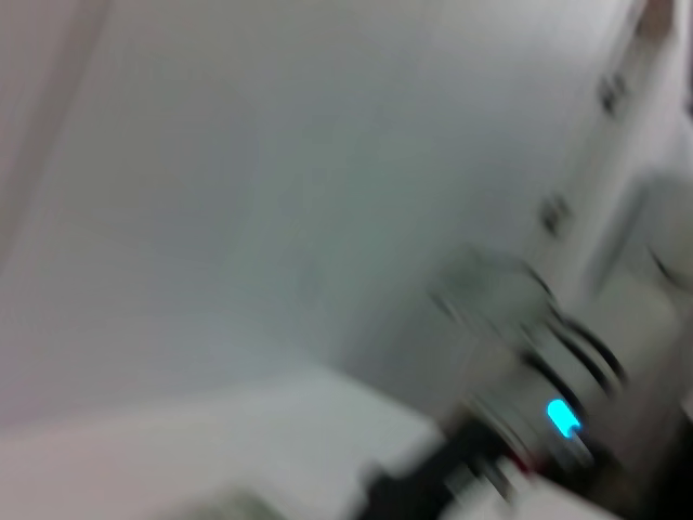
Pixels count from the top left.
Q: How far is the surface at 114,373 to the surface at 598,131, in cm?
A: Approximately 114.2 cm.
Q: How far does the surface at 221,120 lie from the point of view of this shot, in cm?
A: Looks like 55.9 cm.
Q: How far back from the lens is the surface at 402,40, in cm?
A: 73.8 cm or so.
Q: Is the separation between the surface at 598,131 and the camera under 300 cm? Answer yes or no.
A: yes
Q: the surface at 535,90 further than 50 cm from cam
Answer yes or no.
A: yes
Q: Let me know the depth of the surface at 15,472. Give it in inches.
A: Maybe 17.0 in.
